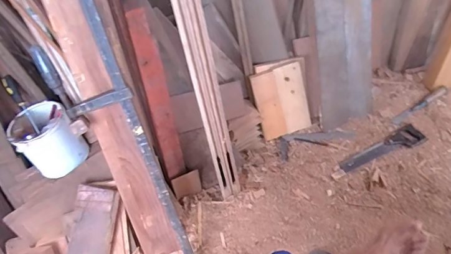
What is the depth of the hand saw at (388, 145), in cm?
136.5
